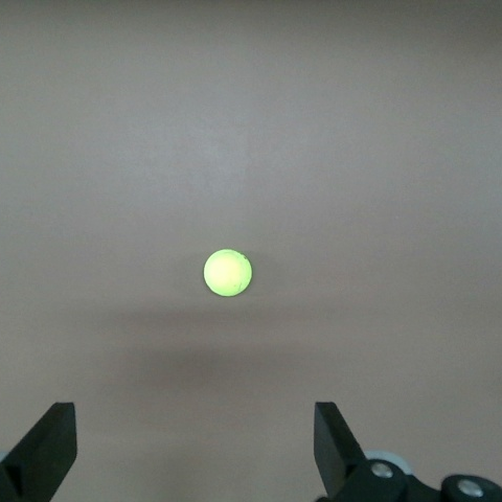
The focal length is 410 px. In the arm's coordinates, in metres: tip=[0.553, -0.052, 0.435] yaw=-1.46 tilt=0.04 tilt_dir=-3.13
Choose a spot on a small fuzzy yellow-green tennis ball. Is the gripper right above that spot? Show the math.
Small fuzzy yellow-green tennis ball: at (226, 267)
Going straight down, the gripper lands at: (215, 264)
Offset right in the picture ≈ 0.015 m
Offset up in the picture ≈ -0.003 m
Picture right, in the arm's axes = (cos(yaw), sin(yaw)) = (cos(-1.46), sin(-1.46)) = (0.111, -0.994)
Picture up, in the arm's axes = (-sin(yaw), cos(yaw)) = (0.994, 0.111)
Move = offset right × picture right + offset up × picture up = 0.015 × (0.111, -0.994) + (-0.003) × (0.994, 0.111) = (-0.001, -0.015) m
Target = tip + move = (0.553, -0.052) + (-0.001, -0.015) = (0.552, -0.067) m
Distance to move = √((-0.001)² + (-0.015)²) = 0.015 m
Lined up (within 0.02 m)? 0.015 < 0.02, so yes
